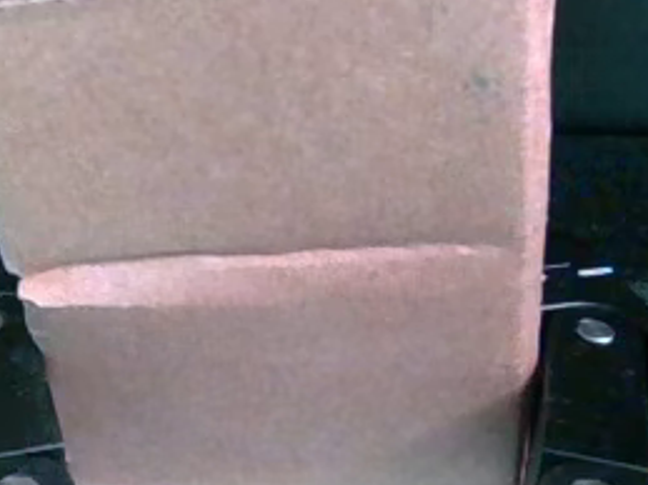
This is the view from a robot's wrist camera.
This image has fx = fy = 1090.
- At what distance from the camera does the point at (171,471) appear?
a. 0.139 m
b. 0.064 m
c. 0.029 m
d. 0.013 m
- a
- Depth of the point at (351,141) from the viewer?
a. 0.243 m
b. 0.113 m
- b
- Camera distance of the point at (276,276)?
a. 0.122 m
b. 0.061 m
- a
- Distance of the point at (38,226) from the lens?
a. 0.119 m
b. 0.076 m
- a
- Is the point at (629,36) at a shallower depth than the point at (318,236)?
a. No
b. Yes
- a
